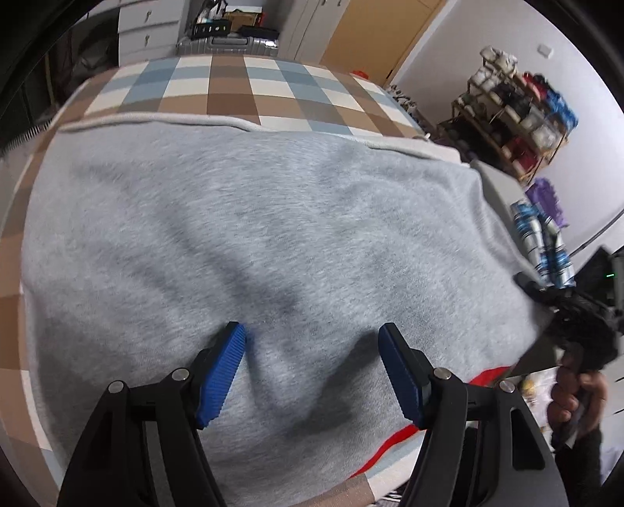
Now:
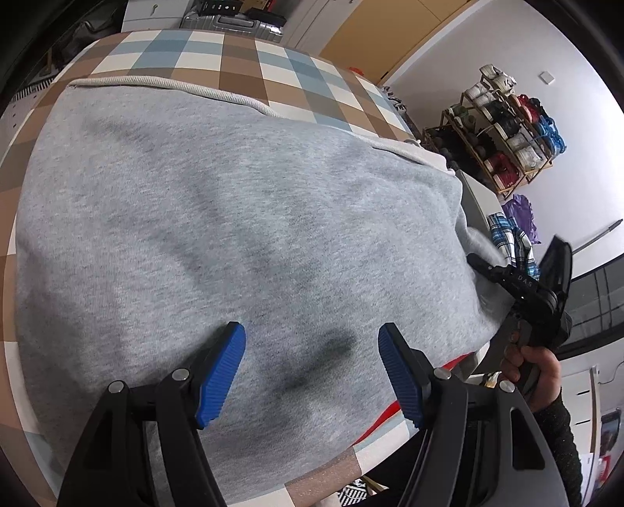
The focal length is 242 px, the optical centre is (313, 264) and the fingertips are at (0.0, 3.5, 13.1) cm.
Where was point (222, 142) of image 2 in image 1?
[191, 169]
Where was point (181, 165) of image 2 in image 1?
[154, 198]
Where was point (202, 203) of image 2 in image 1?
[176, 235]
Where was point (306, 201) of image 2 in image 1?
[284, 217]
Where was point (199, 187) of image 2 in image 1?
[171, 219]
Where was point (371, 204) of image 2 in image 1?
[369, 210]
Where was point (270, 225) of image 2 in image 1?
[244, 249]
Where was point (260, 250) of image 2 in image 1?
[236, 277]
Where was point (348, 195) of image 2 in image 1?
[338, 205]
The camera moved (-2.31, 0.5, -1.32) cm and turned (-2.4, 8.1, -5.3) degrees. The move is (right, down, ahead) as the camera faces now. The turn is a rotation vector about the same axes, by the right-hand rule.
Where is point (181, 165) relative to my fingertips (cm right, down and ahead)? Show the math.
In image 1: (154, 198)
Lens distortion: too large to triangulate
Depth by eye ≈ 11.1 cm
Right of the camera ≈ -7.3 cm
Down from the camera ≈ -5.5 cm
From the fingertips = (right, down, depth) - fingertips = (-7.3, -5.5, 11.1) - (0.0, 3.5, 13.1) = (-7.3, -9.0, -2.0) cm
If I closed now, would that point be between the fingertips? no
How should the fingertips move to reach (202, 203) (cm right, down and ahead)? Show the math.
In image 1: (176, 235)
Lens distortion: too large to triangulate
Depth by eye ≈ 11.1 cm
Right of the camera ≈ -5.6 cm
Down from the camera ≈ -3.1 cm
From the fingertips = (right, down, depth) - fingertips = (-5.6, -3.1, 11.1) - (0.0, 3.5, 13.1) = (-5.6, -6.6, -2.0) cm
If I closed now, would that point be between the fingertips? no
